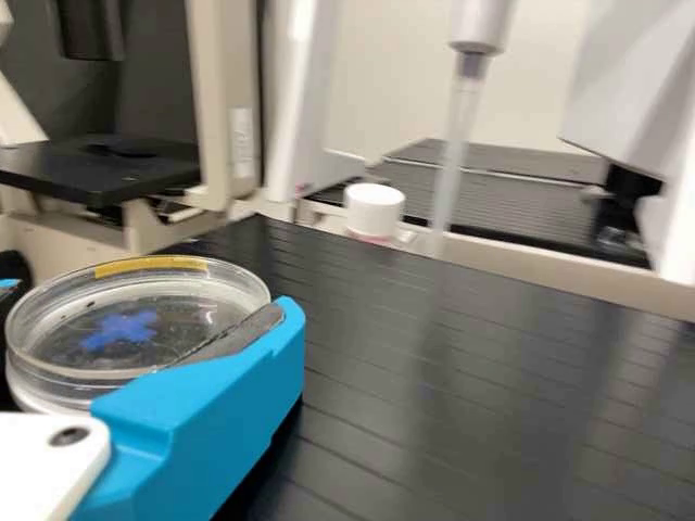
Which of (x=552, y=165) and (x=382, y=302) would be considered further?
(x=552, y=165)

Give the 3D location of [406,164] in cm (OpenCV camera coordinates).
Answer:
(7.6, -12.2, 62.5)

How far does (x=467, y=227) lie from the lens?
393 millimetres

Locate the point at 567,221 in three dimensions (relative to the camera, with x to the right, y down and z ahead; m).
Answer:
(0.189, -0.033, 0.423)

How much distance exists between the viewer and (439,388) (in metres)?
0.194

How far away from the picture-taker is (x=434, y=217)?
33.5cm

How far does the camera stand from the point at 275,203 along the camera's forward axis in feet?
1.373

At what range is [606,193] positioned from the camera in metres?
0.511

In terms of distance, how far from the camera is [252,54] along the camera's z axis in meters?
0.373

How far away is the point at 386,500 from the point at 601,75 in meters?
0.452

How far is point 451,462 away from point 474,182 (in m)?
0.437

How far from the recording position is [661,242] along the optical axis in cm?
27.8

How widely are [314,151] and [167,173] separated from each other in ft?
0.446

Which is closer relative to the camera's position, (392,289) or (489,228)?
(392,289)

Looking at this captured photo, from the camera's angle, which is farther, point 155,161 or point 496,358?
point 155,161

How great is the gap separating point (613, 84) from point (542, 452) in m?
0.382

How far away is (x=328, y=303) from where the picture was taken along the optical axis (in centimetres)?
25.7
